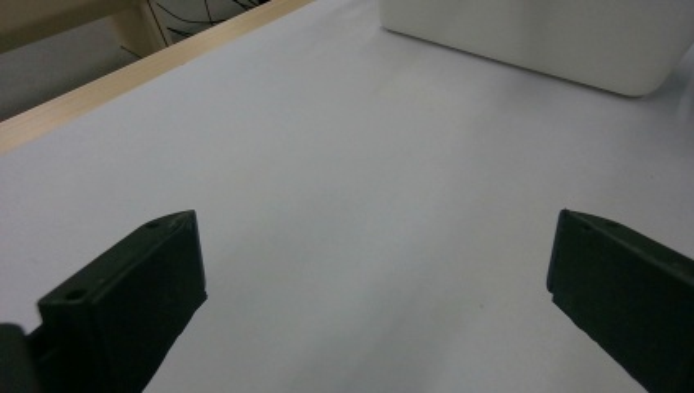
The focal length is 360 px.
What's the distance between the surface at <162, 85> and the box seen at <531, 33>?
Around 34.3 centimeters.
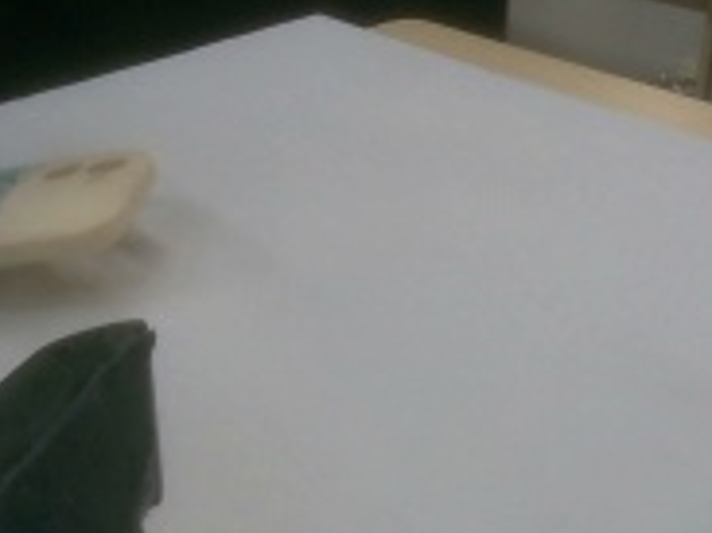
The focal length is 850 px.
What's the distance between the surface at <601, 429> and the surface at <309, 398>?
Around 10.4 centimeters.
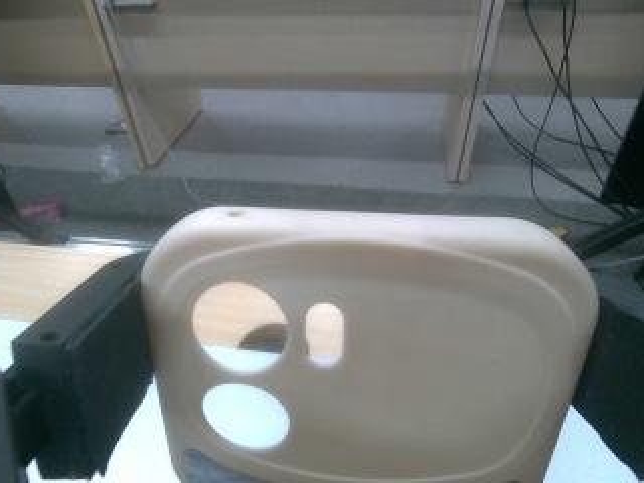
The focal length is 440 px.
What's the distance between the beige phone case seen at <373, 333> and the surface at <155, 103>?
Around 178.9 centimeters.
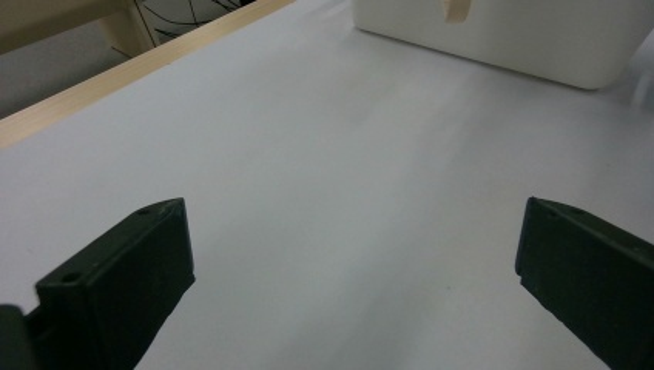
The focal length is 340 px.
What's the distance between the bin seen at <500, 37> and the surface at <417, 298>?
Around 25.8 centimeters.
